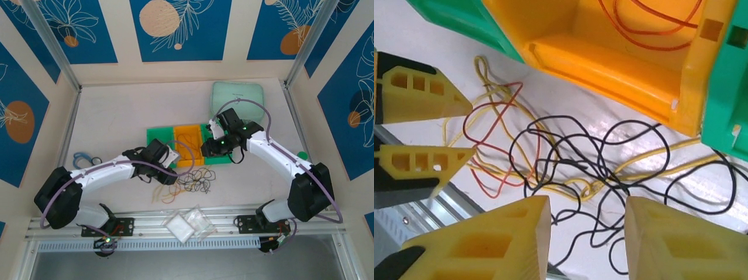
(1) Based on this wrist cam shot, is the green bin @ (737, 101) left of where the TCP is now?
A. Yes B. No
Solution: B.
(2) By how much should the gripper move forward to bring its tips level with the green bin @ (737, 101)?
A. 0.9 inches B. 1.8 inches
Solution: B.
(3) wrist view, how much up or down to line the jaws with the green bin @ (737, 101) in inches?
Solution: Up by 0.4 inches
